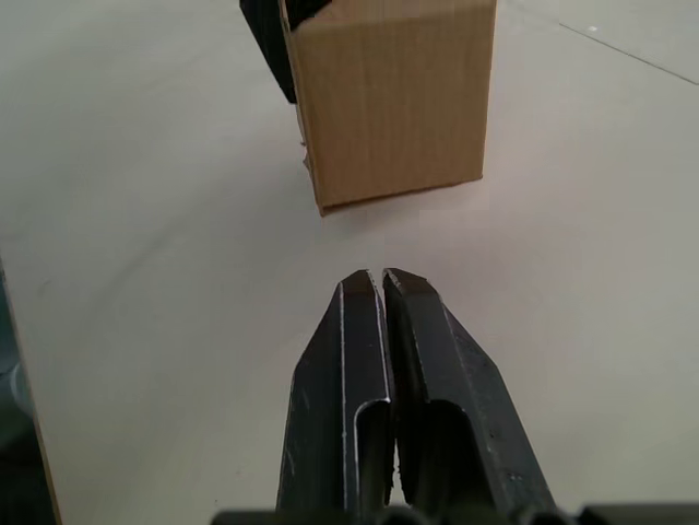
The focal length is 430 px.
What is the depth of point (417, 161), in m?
0.168
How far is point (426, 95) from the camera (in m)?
0.149
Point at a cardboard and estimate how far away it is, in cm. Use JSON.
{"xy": [391, 73], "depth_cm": 14.1}
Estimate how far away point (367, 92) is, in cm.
14.5
